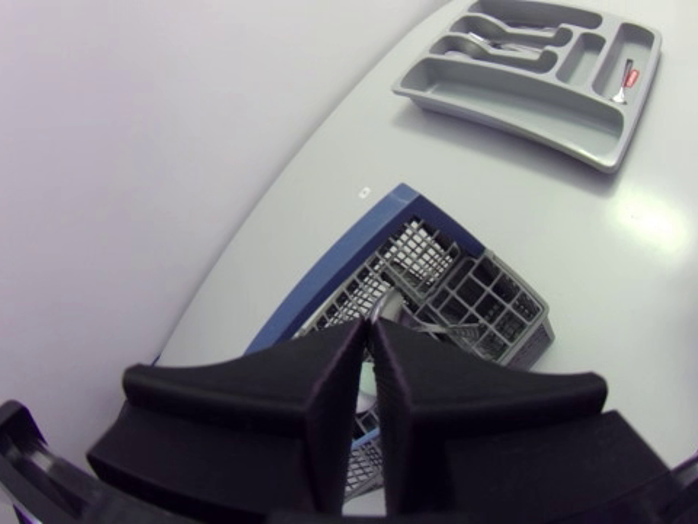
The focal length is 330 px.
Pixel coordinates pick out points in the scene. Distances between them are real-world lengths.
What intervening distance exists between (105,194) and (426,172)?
60.7cm

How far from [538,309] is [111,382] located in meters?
1.057

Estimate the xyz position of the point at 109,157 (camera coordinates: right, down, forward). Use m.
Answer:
(-0.468, -0.187, 0.491)

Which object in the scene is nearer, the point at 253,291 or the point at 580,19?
the point at 580,19

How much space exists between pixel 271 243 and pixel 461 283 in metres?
0.457

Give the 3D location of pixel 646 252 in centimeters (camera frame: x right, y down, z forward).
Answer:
(28.3, -0.2, 22.0)

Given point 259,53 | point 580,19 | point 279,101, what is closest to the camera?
point 580,19

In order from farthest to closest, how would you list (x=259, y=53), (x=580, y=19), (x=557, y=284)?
(x=259, y=53), (x=580, y=19), (x=557, y=284)

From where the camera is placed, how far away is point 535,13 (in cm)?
36.7

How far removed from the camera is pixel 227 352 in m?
0.578

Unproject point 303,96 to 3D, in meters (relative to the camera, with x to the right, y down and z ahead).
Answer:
(-0.102, -0.347, 0.632)

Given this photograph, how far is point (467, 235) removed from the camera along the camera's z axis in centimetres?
20.0

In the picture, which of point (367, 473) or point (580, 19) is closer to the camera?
point (367, 473)

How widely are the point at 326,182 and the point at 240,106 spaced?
0.244 m

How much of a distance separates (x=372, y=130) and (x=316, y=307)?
465mm

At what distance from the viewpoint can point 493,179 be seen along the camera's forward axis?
36.4 centimetres

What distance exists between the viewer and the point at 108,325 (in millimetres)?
666

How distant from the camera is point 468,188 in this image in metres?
0.383

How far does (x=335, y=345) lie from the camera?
7.5 cm

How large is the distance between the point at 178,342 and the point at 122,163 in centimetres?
44.5

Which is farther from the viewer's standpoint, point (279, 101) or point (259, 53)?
point (279, 101)

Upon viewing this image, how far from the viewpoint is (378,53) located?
64.7 cm

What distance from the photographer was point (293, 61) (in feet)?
1.887
